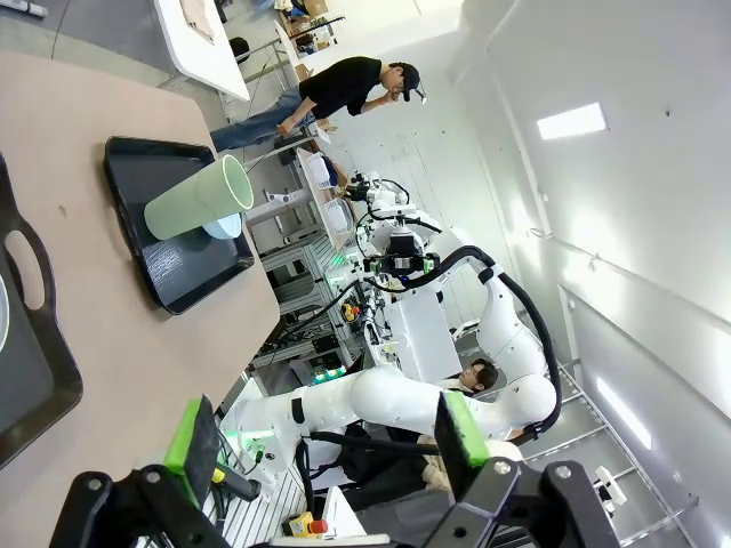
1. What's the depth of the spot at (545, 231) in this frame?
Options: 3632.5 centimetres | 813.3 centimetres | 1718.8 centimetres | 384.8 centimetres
384.8 centimetres
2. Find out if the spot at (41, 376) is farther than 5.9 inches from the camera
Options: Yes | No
Yes
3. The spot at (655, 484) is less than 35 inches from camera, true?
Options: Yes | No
No
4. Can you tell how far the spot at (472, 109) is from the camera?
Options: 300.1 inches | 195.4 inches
195.4 inches
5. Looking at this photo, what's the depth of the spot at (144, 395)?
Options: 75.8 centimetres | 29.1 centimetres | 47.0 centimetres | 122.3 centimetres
47.0 centimetres
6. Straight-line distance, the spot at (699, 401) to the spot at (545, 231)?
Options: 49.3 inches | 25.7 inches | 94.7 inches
94.7 inches
